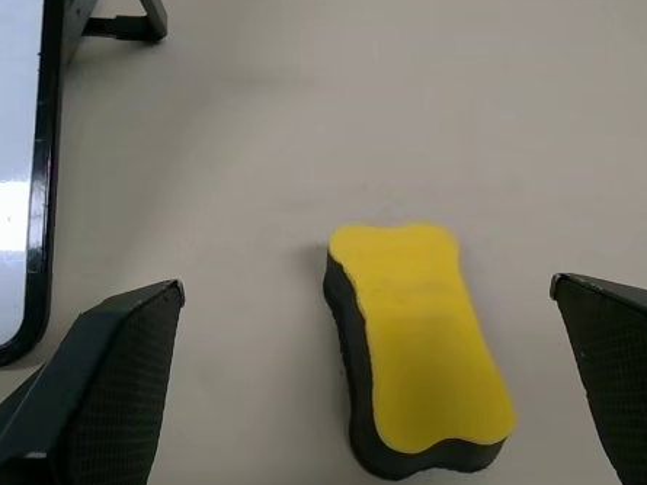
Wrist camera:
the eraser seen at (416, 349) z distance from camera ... 14.6 centimetres
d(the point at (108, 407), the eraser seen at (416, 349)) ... 9.3 centimetres
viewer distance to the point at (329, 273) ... 17.1 centimetres
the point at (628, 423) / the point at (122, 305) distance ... 7.3 centimetres
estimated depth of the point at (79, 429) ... 5.9 centimetres
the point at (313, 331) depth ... 17.8 centimetres
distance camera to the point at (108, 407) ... 6.7 centimetres
